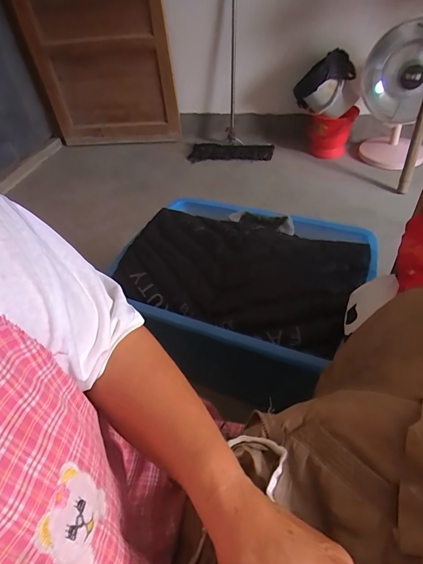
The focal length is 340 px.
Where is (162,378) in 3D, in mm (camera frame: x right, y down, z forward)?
(-43, 85, 304)

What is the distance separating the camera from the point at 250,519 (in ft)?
0.694

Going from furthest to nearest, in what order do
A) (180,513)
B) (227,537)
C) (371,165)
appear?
(371,165) → (180,513) → (227,537)

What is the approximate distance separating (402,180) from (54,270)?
5.690 feet

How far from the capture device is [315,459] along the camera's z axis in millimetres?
349

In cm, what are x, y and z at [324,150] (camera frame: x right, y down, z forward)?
(65.3, -76.4, 198.5)

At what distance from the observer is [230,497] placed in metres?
0.224

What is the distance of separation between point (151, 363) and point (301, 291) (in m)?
0.490

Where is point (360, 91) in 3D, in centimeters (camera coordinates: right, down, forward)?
(68.5, -87.4, 157.2)

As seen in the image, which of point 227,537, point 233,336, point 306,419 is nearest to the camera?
point 227,537

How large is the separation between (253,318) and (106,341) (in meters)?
0.459

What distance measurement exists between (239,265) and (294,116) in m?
1.490

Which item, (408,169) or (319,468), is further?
(408,169)

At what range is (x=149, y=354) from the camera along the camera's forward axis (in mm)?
327

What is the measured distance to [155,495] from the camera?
34.8cm

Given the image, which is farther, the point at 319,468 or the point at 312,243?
the point at 312,243

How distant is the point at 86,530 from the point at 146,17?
1.882 m

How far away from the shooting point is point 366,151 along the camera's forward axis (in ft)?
6.884

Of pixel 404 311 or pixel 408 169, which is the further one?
pixel 408 169

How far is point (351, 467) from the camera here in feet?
1.090

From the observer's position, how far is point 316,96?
1.690m

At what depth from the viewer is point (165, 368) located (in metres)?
0.318

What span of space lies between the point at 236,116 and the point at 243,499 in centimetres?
211.6
